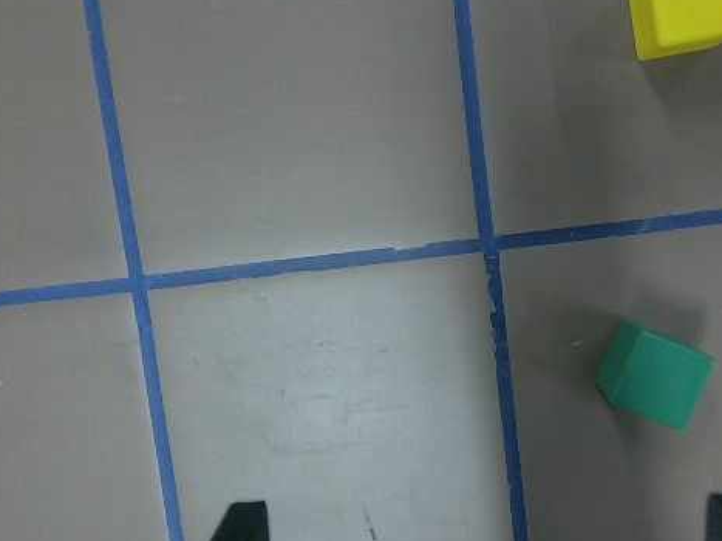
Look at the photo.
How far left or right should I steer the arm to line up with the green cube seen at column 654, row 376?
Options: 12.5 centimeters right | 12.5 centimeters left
12.5 centimeters right
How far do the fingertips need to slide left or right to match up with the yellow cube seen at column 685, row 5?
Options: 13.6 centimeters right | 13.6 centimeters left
13.6 centimeters right
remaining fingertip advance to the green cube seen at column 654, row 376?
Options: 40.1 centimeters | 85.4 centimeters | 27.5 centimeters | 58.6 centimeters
27.5 centimeters
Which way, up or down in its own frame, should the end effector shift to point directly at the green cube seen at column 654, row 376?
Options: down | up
down
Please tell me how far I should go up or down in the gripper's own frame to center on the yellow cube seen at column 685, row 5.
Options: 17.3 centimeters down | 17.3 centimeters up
17.3 centimeters up
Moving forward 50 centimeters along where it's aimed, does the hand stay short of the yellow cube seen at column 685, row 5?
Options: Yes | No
No
